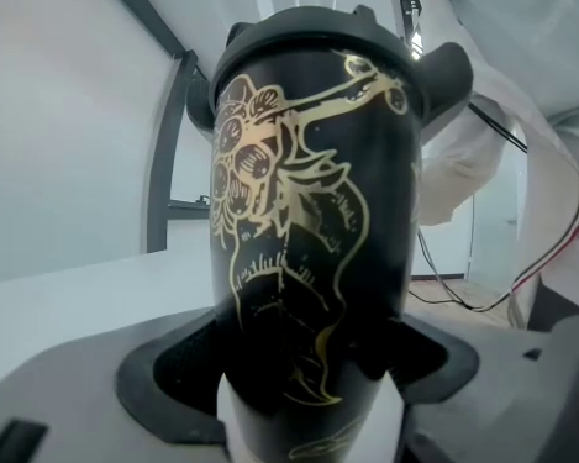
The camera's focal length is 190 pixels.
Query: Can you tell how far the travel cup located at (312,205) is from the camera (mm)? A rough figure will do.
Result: 69
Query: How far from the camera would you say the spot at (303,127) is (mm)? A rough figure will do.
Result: 66
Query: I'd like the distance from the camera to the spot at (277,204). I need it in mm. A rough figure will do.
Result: 72
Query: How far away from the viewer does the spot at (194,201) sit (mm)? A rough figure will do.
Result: 1233
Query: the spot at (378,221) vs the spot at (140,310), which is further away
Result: spot at (140,310)
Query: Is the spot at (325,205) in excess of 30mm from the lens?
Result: Yes.
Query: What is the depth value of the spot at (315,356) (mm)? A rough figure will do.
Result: 77
